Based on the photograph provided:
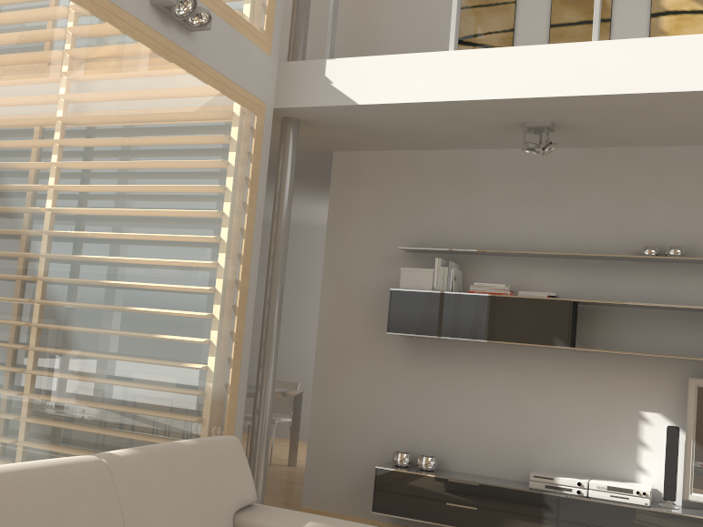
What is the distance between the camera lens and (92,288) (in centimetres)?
359

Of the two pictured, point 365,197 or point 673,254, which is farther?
point 365,197

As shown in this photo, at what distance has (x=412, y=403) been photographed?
5.68m

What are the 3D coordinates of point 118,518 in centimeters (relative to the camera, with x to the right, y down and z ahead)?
(-71, 78, 242)

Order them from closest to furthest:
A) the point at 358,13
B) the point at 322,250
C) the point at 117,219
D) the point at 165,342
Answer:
the point at 117,219, the point at 165,342, the point at 358,13, the point at 322,250

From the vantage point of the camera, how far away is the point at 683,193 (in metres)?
5.21

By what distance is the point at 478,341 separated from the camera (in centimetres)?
536

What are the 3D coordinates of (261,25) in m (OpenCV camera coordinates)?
(-0.55, -1.46, 4.94)

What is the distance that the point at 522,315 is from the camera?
5.18 meters

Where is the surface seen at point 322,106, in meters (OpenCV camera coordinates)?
(-0.18, -0.97, 5.01)

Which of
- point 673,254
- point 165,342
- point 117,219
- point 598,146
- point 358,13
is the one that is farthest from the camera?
point 358,13

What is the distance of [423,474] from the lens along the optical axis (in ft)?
17.3

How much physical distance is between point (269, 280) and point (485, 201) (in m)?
1.63

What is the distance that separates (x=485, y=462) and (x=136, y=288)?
2.78m

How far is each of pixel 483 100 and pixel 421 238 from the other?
4.63 feet

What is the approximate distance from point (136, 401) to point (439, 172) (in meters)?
2.87

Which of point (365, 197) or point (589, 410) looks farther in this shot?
point (365, 197)

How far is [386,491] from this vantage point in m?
5.36

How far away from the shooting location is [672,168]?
5.25m

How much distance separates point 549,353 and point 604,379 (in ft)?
1.22

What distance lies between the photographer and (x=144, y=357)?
3.96 meters

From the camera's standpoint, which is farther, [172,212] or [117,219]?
[172,212]

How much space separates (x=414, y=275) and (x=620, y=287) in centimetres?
132
